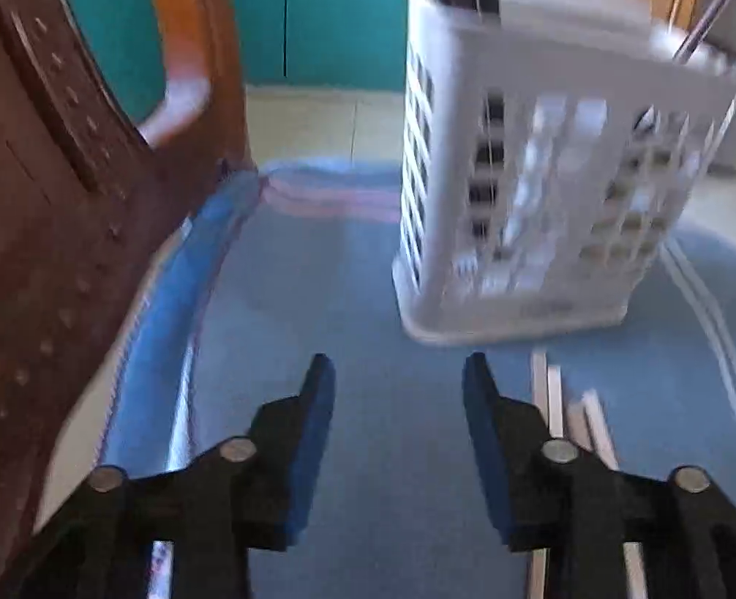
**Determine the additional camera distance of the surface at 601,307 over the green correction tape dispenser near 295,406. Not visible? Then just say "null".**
null

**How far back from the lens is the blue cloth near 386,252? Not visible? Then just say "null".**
around 10.7 in

